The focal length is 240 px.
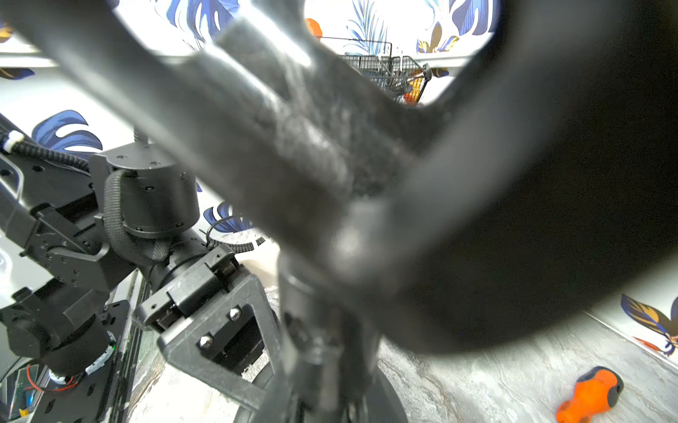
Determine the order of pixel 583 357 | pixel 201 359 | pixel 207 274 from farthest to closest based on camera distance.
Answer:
1. pixel 583 357
2. pixel 207 274
3. pixel 201 359

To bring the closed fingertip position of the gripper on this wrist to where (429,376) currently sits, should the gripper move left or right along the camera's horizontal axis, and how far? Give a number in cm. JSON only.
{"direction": "right", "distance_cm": 14.4}

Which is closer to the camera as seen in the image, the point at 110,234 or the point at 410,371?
the point at 110,234

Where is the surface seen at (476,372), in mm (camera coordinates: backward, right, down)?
(-344, 216, 223)

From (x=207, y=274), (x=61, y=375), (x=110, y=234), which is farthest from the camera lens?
(x=61, y=375)

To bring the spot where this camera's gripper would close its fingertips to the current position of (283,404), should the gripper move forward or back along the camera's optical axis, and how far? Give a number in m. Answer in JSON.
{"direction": "back", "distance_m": 0.036}

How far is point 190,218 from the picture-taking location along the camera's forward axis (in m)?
0.201

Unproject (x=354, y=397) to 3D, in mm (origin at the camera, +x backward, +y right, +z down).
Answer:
(-60, 7, 45)

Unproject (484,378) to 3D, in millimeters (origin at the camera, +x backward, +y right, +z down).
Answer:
(-337, 222, 227)

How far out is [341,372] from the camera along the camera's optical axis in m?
0.061

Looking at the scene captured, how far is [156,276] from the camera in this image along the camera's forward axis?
197 millimetres

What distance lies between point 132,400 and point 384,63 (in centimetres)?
84.3

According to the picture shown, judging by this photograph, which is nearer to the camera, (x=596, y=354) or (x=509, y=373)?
(x=509, y=373)

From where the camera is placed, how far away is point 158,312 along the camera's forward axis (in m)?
0.149

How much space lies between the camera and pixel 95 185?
184 millimetres

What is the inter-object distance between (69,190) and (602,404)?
2.011 feet

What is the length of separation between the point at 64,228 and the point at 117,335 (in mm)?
286

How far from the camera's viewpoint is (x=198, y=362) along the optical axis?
139 mm

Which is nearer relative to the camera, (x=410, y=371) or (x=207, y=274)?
(x=207, y=274)

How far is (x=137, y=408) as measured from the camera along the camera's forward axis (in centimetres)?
30.6

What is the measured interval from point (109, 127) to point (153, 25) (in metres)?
0.219

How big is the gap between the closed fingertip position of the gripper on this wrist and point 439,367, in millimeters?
345

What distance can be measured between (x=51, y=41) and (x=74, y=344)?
426 mm

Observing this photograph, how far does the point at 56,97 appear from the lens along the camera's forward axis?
0.450 meters

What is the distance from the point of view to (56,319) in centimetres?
26.8

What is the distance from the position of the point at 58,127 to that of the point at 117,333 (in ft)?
1.286

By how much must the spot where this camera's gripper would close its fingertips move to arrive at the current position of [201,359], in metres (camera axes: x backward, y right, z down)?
(-0.045, -0.076, 0.033)
